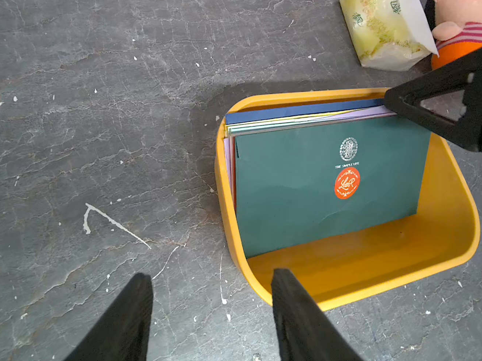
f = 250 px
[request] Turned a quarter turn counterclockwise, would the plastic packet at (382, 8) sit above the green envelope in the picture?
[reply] yes
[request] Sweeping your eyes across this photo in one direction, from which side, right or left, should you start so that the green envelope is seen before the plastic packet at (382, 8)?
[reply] left
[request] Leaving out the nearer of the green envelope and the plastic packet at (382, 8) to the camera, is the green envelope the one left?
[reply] no
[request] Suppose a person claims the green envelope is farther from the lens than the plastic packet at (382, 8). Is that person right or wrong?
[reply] wrong
